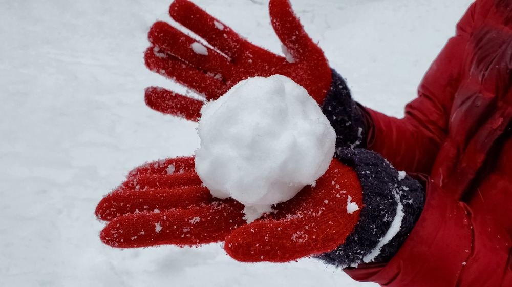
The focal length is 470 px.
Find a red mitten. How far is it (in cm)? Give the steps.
Pixel: (214, 219)
Edges: (98, 208), (358, 217)
Apparent span = √((358 - 98)² + (217 - 208)²) = 260 px
True span ≈ 17.5 cm
Depth = focal length × true span / apparent span = 470 × 17.5 / 260 = 31.6 cm
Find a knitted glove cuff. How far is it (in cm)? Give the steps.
Pixel: (378, 210)
Edges: (366, 262), (388, 163)
Apparent span = √((388 - 366)² + (262 - 163)²) = 101 px
True span ≈ 6.6 cm
Depth = focal length × true span / apparent span = 470 × 6.6 / 101 = 30.7 cm
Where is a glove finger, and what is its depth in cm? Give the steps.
Pixel: (174, 226)
Edges: (100, 236), (242, 219)
Apparent span = √((242 - 100)² + (236 - 219)²) = 143 px
True span ≈ 9.4 cm
Depth = focal length × true span / apparent span = 470 × 9.4 / 143 = 30.9 cm
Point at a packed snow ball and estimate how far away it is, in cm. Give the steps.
Pixel: (262, 143)
Edges: (204, 183), (318, 105)
Apparent span = √((318 - 204)² + (183 - 105)²) = 138 px
True span ≈ 9.6 cm
Depth = focal length × true span / apparent span = 470 × 9.6 / 138 = 32.7 cm
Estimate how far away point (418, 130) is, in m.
0.44
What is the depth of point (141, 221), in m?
0.30
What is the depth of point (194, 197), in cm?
34.0
